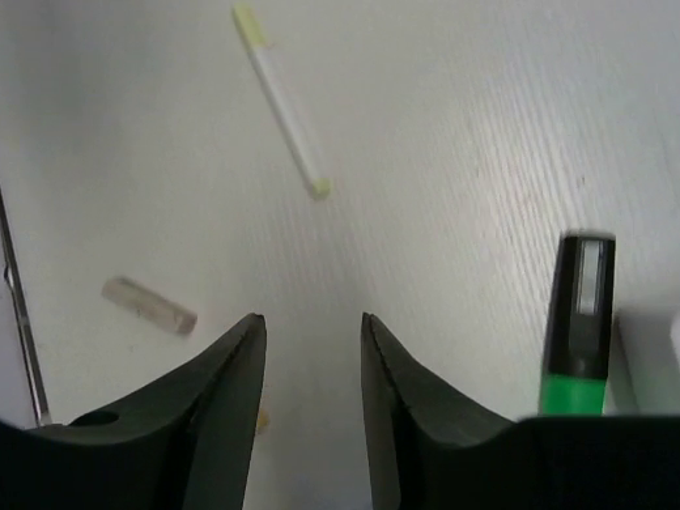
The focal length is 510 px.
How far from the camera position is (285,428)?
288 millimetres

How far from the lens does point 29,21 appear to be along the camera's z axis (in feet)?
1.108

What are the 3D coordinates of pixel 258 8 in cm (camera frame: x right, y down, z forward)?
(-4.9, -14.6, 30.6)

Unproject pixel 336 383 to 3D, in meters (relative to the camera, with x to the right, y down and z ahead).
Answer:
(-0.002, 0.072, 0.284)

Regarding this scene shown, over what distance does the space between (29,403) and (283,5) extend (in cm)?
29.3

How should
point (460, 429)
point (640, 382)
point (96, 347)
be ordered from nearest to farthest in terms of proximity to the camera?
point (460, 429)
point (640, 382)
point (96, 347)

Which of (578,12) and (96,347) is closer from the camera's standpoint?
(578,12)

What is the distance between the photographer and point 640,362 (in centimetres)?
23.3

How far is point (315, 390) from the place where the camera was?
0.286m

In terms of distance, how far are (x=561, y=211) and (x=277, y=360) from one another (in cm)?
17.4

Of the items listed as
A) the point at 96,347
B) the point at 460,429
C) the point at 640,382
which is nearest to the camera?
the point at 460,429

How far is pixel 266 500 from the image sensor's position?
0.946ft

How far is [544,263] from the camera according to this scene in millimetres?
267

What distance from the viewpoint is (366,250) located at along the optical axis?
0.285m

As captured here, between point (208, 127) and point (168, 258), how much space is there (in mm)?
82

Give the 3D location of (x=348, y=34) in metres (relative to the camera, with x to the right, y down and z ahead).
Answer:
(0.005, -0.125, 0.294)

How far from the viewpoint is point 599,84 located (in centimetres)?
26.6

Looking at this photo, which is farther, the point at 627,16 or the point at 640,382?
the point at 627,16

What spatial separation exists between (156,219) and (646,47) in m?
0.285

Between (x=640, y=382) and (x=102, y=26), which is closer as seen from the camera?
(x=640, y=382)

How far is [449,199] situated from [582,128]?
7.6 centimetres

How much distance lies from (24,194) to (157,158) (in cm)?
9.9

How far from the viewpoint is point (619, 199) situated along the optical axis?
0.856 feet
